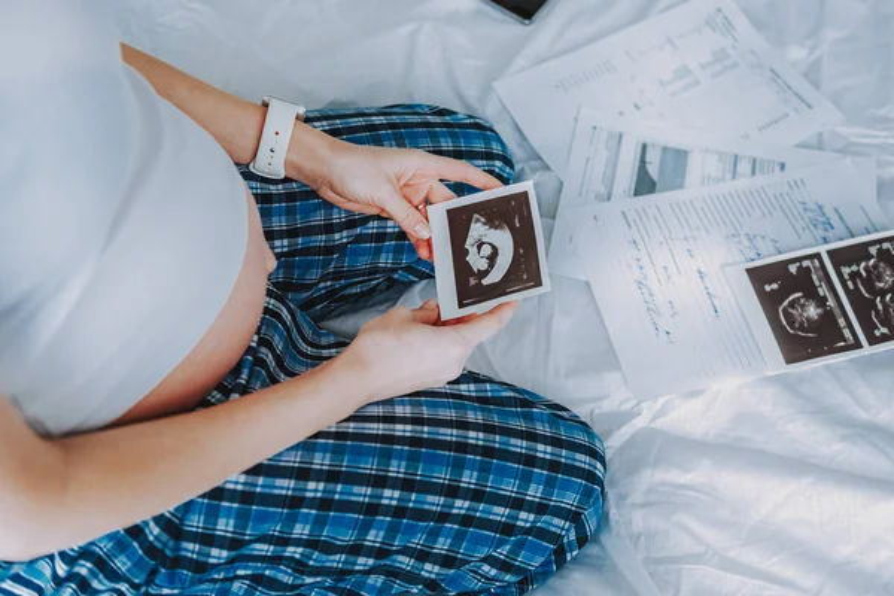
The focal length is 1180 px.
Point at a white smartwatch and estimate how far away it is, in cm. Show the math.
Location: (276, 137)
Opposite edges: (265, 176), (285, 102)
Apparent size = sqrt((285 - 265)**2 + (176 - 102)**2) = 77 px
Actual size ~ 6.1 cm
Distance from the camera = focal length * actual size / apparent size = 1180 * 6.1 / 77 = 93.5 cm
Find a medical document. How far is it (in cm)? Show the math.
Location: (693, 260)
Opposite edges: (610, 328), (872, 161)
Apparent size = sqrt((872 - 610)**2 + (328 - 161)**2) = 311 px
Actual size ~ 26.9 cm
Distance from the camera = focal length * actual size / apparent size = 1180 * 26.9 / 311 = 102.1 cm
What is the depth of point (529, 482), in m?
0.879
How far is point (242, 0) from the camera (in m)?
1.161
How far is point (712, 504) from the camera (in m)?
0.918
